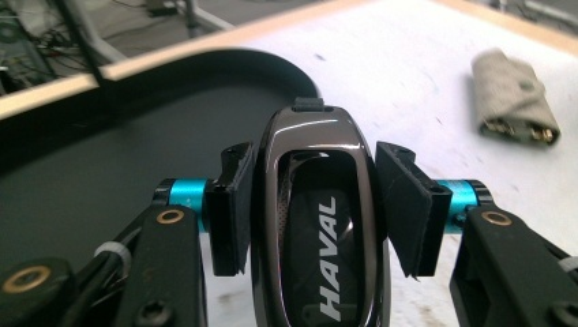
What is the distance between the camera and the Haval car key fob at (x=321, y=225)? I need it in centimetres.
9.1
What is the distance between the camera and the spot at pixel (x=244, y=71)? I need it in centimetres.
29.8
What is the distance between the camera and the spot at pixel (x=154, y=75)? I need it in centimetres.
26.6
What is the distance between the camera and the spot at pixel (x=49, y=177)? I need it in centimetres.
21.7
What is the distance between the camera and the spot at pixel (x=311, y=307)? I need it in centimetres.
8.1
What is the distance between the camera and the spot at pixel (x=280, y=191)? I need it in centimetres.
9.6
